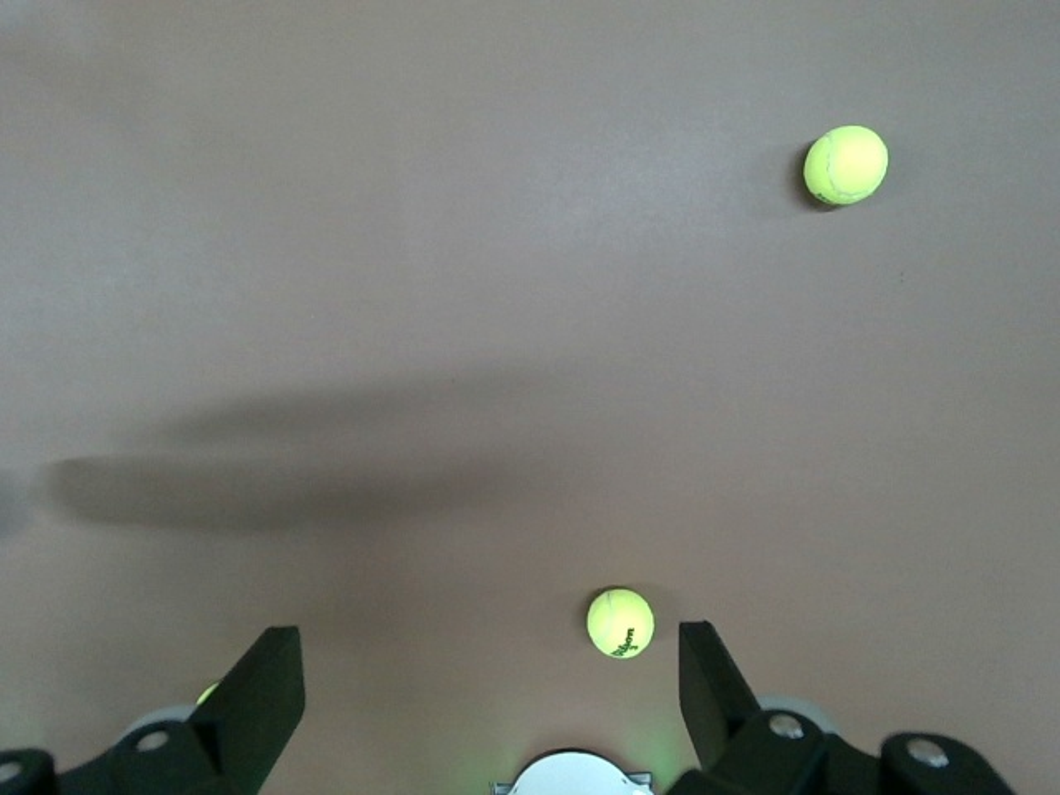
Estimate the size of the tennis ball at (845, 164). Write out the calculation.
Real size ≈ 6.4 cm
Edges: (845, 126), (845, 204)
Size in pixels = 204 - 126 = 78 px
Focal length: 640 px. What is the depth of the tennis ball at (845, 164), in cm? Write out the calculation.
Distance from the camera = focal length × real size / size in pixels = 640 × 6.4 / 78 = 52.5 cm
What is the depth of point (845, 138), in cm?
53.9
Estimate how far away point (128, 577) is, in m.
0.700
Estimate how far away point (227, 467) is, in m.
0.670
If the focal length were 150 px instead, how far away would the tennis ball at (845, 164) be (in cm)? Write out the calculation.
Distance from the camera = focal length × real size / size in pixels = 150 × 6.4 / 78 = 12.3 cm
